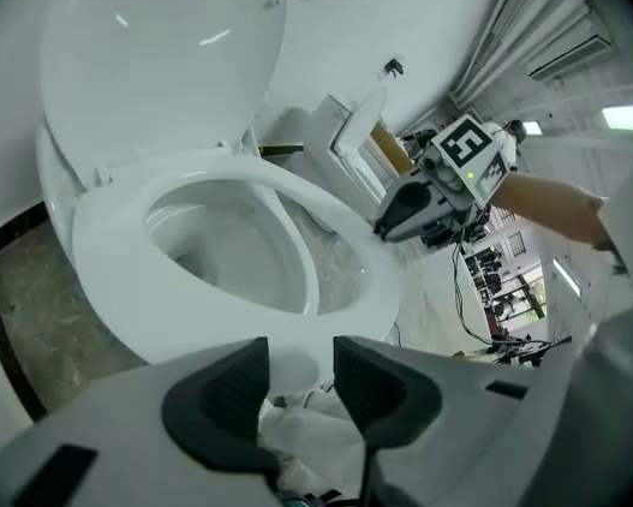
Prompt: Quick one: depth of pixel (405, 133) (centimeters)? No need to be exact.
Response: Around 363 cm.

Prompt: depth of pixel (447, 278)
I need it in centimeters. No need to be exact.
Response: Somewhere near 246 cm.

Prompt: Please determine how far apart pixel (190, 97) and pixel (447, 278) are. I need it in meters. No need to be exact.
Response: About 3.20 m apart.

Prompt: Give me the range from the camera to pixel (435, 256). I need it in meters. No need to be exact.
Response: I'd estimate 2.62 m.

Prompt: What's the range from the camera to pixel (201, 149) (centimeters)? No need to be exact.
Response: Depth: 28 cm.

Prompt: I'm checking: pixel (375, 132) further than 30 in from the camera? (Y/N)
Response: Y

